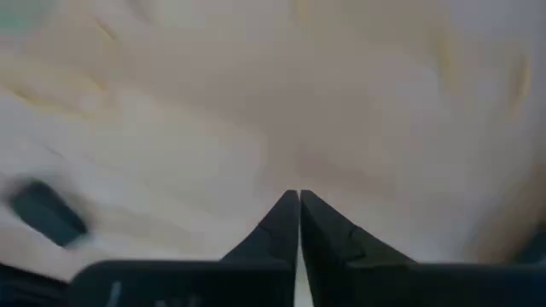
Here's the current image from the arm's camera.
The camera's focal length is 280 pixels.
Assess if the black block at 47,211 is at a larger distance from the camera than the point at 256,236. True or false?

true

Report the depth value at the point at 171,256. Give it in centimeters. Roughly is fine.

23 cm

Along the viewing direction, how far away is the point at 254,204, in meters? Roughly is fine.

0.21 m

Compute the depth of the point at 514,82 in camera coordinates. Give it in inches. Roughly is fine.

7 in

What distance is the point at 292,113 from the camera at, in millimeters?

184 mm

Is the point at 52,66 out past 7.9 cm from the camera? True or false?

true

